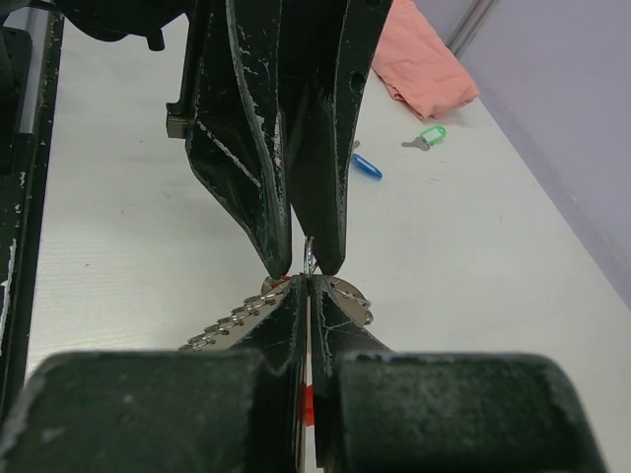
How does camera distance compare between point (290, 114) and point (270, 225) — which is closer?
point (270, 225)

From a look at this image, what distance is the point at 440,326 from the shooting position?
39.6 cm

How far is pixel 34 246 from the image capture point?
0.296 m

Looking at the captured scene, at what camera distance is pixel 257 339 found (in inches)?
3.34

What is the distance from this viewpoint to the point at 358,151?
20.26 inches

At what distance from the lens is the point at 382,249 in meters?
0.428

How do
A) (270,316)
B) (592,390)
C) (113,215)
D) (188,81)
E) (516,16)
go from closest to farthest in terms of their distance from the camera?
(270,316), (188,81), (113,215), (592,390), (516,16)

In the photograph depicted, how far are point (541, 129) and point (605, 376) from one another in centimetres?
42.6

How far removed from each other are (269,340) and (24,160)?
36.0 cm

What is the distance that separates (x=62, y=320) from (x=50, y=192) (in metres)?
0.120

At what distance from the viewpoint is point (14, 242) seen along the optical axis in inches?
11.48

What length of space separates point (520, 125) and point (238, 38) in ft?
2.368

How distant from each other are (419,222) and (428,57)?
0.332m

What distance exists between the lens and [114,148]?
0.376 metres

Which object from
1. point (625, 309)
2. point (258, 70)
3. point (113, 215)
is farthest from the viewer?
point (625, 309)

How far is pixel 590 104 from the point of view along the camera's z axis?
0.601m

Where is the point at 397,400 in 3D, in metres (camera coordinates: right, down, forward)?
(0.007, 0.014, 0.032)

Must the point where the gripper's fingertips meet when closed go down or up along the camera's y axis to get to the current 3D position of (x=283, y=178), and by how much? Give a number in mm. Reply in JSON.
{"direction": "up", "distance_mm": 39}

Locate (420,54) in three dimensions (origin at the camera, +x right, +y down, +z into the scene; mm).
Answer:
(176, -307, 641)

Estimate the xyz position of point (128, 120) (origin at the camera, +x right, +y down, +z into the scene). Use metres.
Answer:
(-0.196, -0.123, 0.401)

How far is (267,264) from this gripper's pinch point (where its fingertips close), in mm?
18

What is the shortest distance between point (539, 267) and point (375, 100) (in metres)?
0.343

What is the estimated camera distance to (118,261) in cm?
31.4

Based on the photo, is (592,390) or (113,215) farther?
(592,390)

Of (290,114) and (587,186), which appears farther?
(587,186)

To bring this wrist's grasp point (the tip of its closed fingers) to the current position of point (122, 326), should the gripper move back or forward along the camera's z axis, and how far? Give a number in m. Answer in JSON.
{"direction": "forward", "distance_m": 0.138}

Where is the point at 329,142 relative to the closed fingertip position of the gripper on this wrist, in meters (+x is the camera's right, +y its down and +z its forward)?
(0.008, -0.055, 0.004)
